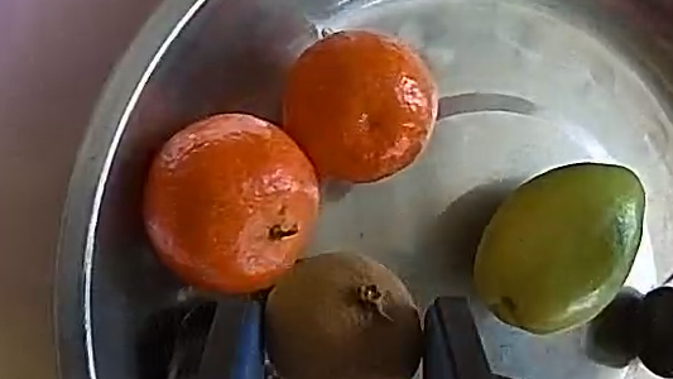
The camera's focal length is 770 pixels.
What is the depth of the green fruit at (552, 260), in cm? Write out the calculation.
Actual span ≈ 4.6 cm
Edges: (519, 327), (601, 163)
Span in pixels = sqrt((601 - 519)^2 + (327 - 163)^2) = 183 px
Depth = focal length * actual span / span in pixels = 770 * 4.6 / 183 = 19.4 cm
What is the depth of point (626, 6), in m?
0.225
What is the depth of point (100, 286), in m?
0.155
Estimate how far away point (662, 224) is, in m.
0.228
